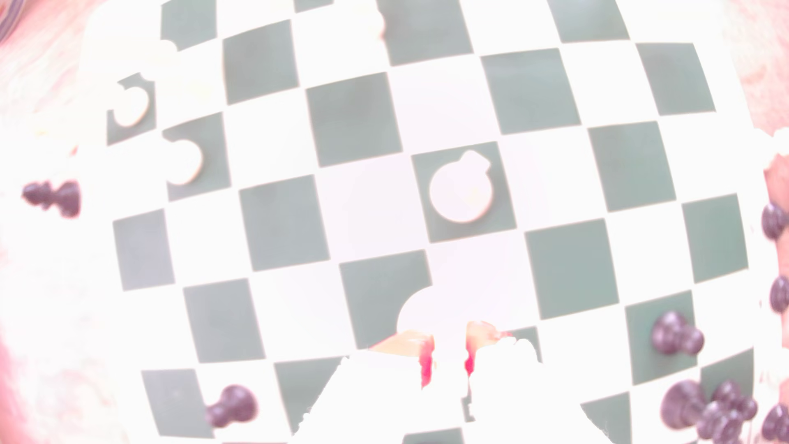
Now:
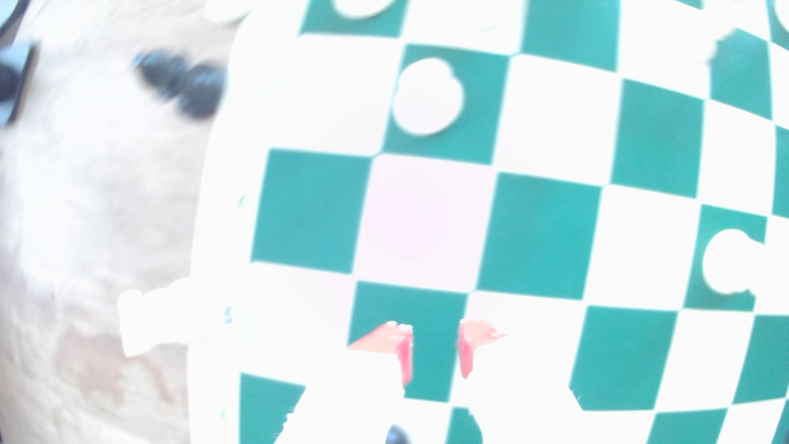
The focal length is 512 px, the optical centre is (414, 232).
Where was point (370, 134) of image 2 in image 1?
[154, 196]
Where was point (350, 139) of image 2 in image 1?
[145, 203]
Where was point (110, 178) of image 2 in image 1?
[37, 271]
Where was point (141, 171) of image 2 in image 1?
[51, 261]
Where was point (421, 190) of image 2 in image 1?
[187, 222]
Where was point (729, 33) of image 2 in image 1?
[408, 1]
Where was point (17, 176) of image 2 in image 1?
out of view
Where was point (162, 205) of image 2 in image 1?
[66, 279]
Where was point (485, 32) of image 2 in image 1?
[206, 100]
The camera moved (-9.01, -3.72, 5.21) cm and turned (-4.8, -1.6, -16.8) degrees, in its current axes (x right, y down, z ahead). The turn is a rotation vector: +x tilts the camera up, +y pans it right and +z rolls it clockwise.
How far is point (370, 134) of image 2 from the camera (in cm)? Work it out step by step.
Same point in image 1: (154, 196)
Lens distortion: too large to triangulate
Depth ≈ 15.9 cm
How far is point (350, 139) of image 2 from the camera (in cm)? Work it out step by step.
Same point in image 1: (145, 203)
Lens distortion: too large to triangulate
Depth ≈ 15.9 cm
